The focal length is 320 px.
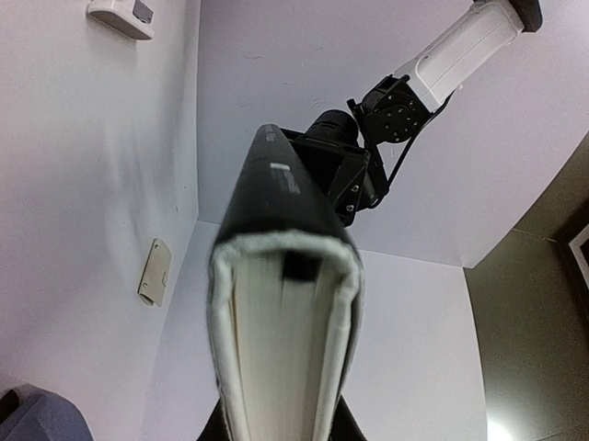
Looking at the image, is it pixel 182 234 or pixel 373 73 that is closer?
pixel 373 73

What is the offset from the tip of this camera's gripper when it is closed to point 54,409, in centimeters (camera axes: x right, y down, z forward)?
(-20.3, 11.1, 9.4)

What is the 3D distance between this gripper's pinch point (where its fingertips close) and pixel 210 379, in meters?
0.66

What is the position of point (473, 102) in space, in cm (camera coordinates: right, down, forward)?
(40.0, -25.7, 57.2)

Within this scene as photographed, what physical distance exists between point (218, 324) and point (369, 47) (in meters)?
0.61

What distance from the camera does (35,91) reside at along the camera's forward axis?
0.16 m

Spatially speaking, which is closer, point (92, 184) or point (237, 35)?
point (92, 184)

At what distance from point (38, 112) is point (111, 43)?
0.12 m

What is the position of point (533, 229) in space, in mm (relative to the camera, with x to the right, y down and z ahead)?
(1305, 42, 1340)

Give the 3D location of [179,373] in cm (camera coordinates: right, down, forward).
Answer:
(-24.6, 34.7, 63.9)

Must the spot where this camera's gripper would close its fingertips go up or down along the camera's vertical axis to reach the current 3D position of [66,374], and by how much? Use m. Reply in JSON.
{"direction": "down", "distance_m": 0.113}

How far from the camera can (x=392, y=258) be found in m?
0.97

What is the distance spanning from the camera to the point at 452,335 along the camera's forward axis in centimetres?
82.0

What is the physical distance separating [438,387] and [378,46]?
2.741 feet

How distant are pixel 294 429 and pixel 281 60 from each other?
2.015 feet

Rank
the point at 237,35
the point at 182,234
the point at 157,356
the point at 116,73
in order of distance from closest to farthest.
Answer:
1. the point at 116,73
2. the point at 237,35
3. the point at 157,356
4. the point at 182,234

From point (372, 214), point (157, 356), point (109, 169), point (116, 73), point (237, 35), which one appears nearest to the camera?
point (116, 73)

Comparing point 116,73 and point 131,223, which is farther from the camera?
point 131,223

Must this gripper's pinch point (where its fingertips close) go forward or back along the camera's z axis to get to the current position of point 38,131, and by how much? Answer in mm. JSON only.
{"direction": "forward", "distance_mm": 87}

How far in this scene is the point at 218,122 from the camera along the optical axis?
0.68 metres

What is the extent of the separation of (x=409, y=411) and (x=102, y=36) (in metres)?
0.92

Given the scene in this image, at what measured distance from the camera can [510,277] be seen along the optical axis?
3.939ft

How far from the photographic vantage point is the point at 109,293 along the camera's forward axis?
14.15 inches

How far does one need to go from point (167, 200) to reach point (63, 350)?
35.3 cm

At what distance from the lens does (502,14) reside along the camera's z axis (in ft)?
0.81

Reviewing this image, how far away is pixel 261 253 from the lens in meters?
0.05

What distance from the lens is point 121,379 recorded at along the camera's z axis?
1.370 feet
